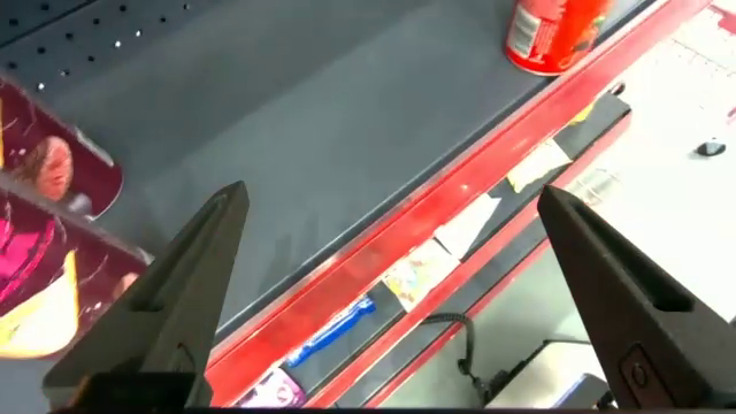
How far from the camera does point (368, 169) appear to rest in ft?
0.888

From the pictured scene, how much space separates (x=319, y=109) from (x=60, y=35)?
0.750 ft

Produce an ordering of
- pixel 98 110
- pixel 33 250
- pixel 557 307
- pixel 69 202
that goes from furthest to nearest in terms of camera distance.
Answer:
pixel 557 307
pixel 98 110
pixel 69 202
pixel 33 250

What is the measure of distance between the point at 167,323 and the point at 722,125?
186.6cm

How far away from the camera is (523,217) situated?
706 mm

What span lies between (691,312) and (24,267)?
0.657 ft

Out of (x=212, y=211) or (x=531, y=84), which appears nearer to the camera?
(x=212, y=211)

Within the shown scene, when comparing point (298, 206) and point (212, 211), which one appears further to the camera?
point (298, 206)

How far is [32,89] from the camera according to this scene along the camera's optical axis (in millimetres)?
323

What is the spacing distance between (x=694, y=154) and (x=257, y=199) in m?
1.639

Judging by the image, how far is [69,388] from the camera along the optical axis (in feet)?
0.201

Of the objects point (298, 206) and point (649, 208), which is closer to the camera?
point (298, 206)

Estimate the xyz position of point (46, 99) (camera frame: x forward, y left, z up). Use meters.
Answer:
(0.333, 0.284, 0.100)

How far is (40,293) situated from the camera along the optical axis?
14.2 centimetres

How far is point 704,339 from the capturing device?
7.2 cm

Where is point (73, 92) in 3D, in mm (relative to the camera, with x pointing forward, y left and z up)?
(342, 267, 109)

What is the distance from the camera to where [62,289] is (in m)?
0.148

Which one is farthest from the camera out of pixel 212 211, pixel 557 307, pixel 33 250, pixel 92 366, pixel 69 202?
pixel 557 307

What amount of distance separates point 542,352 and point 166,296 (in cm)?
97.4

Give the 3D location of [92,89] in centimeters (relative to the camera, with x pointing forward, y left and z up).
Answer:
(34.4, 25.1, 11.3)

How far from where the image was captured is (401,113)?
29.3 centimetres

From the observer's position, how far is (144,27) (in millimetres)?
349

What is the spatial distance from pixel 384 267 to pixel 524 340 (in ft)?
3.343
